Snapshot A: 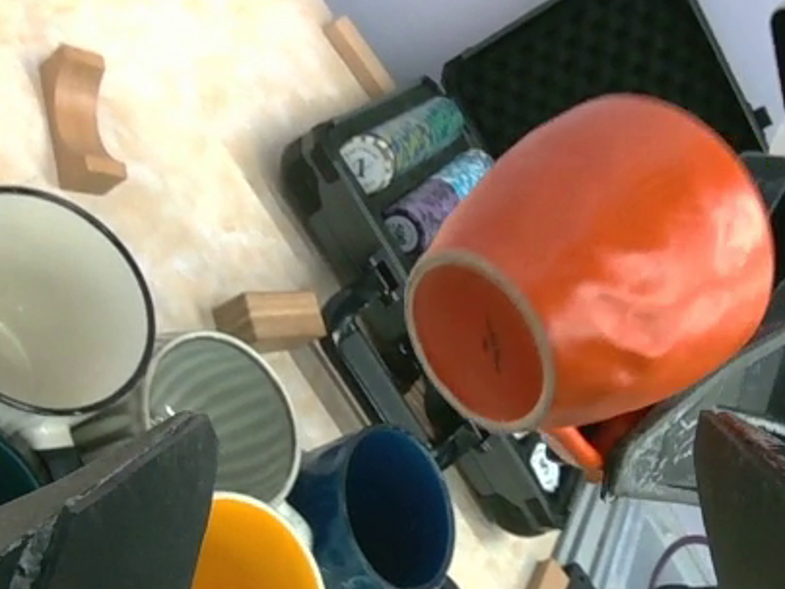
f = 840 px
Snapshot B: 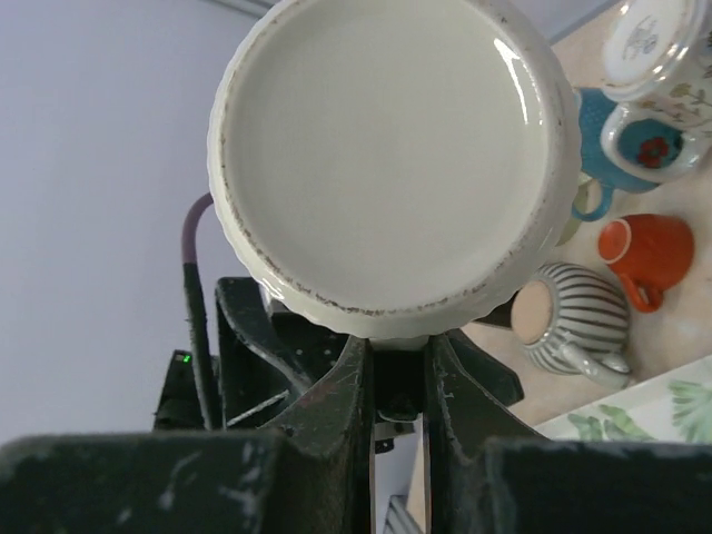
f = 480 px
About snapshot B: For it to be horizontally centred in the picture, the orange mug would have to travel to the left.
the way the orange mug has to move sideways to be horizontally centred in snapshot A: left.
